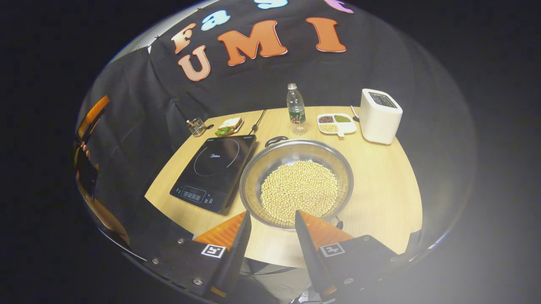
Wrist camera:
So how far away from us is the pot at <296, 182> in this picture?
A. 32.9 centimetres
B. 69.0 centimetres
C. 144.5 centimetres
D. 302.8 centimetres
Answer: A.
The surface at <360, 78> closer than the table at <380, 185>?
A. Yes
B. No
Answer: B.
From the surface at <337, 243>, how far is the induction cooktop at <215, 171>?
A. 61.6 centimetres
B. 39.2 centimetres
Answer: B.
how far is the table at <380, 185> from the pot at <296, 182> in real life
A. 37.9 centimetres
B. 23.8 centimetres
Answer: B.
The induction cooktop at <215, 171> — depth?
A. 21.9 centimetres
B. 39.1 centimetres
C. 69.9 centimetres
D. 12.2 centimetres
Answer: B.
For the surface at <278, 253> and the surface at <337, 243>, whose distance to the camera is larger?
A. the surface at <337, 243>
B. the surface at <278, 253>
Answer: B.
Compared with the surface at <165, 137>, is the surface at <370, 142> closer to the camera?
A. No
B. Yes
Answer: B.
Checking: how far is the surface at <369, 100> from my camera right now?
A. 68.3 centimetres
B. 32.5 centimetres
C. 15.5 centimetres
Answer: B.
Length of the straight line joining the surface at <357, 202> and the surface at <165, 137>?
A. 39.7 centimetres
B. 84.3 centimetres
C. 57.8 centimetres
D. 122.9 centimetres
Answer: D.
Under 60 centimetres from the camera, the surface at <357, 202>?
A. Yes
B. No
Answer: A.
